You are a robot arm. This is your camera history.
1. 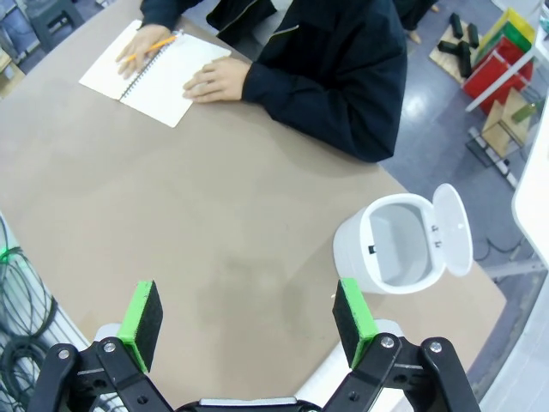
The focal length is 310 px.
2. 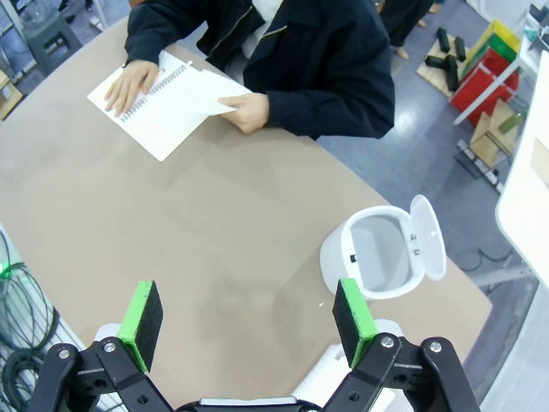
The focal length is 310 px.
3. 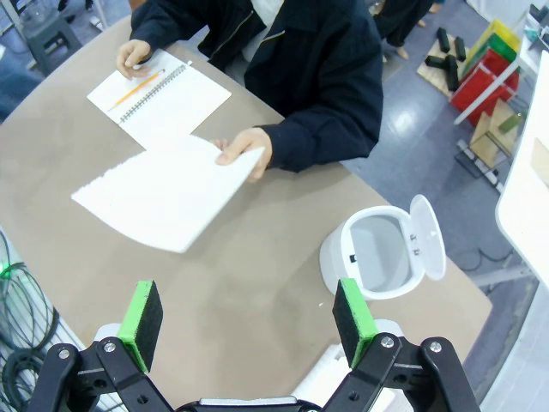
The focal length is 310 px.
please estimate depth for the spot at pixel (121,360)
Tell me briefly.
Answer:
Roughly 8.0cm.
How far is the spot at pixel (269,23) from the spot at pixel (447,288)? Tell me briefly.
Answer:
Around 66.4cm.
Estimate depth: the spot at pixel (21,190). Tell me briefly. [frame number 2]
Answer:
About 52.2cm from the camera.
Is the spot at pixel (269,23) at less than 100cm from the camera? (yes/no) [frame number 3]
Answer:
yes
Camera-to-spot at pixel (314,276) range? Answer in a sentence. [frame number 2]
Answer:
It's roughly 53.9cm from the lens.
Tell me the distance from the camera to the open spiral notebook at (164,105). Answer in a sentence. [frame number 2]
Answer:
That's 60.5cm.
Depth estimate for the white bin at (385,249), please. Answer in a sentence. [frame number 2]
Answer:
I'd estimate 54.2cm.
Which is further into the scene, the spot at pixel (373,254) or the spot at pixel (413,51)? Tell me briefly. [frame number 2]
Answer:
The spot at pixel (413,51), I'd say.
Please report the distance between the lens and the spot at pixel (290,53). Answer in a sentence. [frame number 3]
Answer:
I'd estimate 56.3cm.
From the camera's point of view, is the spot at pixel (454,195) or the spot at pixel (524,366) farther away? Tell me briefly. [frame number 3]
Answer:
The spot at pixel (454,195), I'd say.
